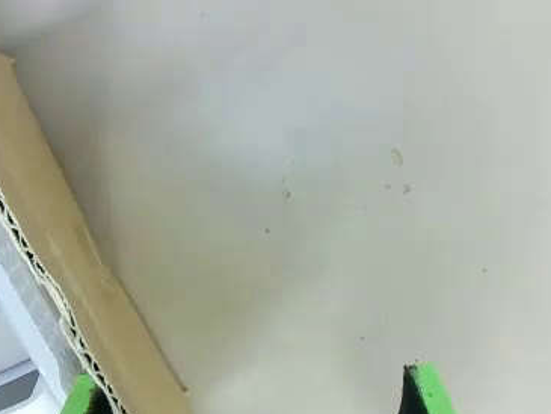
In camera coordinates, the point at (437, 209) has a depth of 36 cm.
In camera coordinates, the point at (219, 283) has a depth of 34 cm.
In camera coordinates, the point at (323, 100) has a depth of 33 cm.
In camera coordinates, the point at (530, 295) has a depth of 38 cm.
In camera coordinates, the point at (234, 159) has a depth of 33 cm.
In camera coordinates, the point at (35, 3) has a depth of 29 cm.
